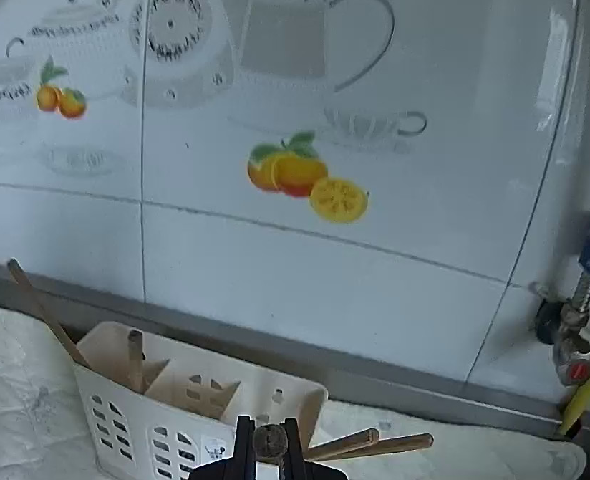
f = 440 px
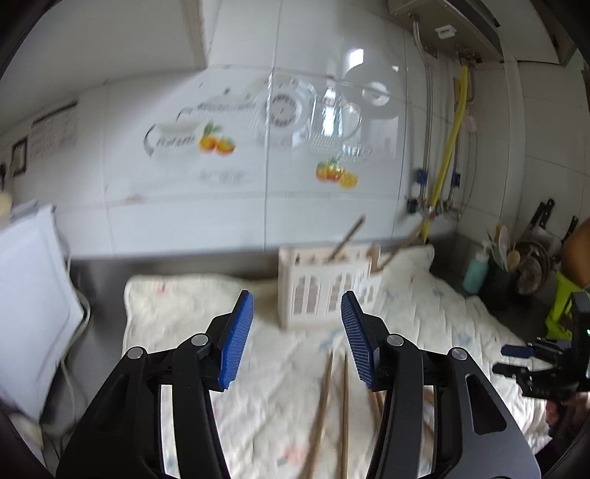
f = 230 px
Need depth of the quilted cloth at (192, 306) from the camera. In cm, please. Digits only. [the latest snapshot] 40.2
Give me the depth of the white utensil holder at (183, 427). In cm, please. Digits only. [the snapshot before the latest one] 27.8
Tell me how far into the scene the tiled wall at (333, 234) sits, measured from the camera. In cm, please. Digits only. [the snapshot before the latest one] 36.5
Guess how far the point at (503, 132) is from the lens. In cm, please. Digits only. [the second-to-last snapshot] 30.3
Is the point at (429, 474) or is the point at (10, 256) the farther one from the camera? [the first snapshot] point at (10, 256)
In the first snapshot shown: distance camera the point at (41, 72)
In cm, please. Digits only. 36.0
